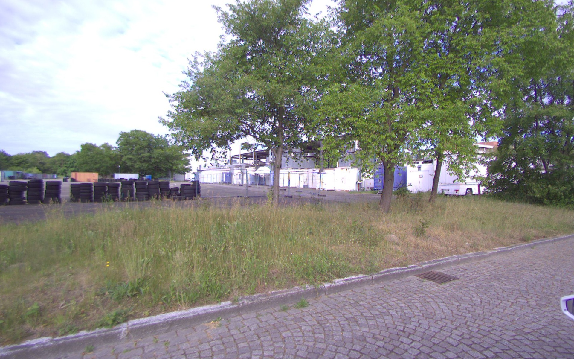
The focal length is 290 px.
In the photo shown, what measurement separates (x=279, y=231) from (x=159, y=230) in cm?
226

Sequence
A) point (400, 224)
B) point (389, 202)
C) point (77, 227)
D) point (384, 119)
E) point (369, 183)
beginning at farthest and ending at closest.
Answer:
point (369, 183), point (389, 202), point (384, 119), point (400, 224), point (77, 227)

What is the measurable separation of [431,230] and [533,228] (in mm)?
3916

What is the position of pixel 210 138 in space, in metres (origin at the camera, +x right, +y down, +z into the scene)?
(-2.35, -1.26, 8.85)

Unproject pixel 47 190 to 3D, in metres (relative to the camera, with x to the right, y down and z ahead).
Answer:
(-11.87, 0.42, 14.45)

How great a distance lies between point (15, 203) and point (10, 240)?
1211 cm

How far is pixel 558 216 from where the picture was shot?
985 cm

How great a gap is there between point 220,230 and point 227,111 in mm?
5294

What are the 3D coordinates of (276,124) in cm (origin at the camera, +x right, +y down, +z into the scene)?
(-49, -203, 1096)

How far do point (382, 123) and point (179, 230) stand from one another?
7.75 m

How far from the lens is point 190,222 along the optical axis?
5917 mm

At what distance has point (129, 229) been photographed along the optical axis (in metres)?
5.24

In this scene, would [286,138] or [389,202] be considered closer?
[286,138]

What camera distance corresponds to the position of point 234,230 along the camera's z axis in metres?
5.61

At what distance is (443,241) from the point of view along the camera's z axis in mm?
6465

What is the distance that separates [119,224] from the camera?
5.29 meters

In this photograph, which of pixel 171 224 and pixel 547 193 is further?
pixel 547 193

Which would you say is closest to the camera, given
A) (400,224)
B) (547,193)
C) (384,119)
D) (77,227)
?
(77,227)

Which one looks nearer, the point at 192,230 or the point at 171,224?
the point at 192,230

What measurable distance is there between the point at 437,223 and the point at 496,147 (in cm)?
980

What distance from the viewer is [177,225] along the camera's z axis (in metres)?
5.60

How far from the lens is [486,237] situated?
7.26 m

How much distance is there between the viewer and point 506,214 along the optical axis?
10.2 metres
